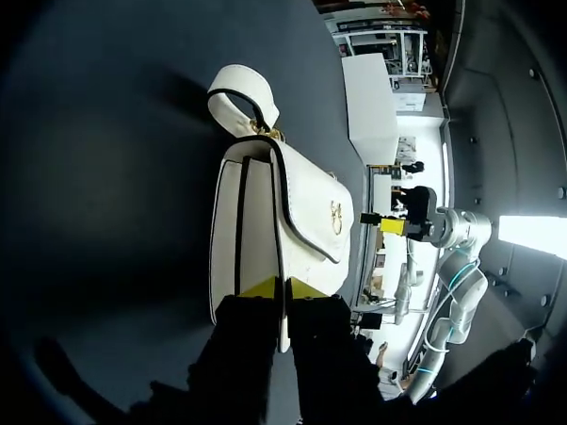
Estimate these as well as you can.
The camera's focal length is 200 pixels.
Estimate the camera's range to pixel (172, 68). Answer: The camera is 8.8cm from pixel (172, 68).
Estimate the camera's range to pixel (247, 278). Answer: The camera is 12.5cm from pixel (247, 278).
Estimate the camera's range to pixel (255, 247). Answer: The camera is 12.3cm from pixel (255, 247).
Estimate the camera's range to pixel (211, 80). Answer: The camera is 11.8cm from pixel (211, 80).
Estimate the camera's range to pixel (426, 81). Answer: The camera is 301.5cm from pixel (426, 81).
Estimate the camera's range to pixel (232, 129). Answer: The camera is 13.7cm from pixel (232, 129).
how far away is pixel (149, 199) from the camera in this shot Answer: The depth is 9.2cm.
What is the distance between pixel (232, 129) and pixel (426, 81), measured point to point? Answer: approx 539.0cm
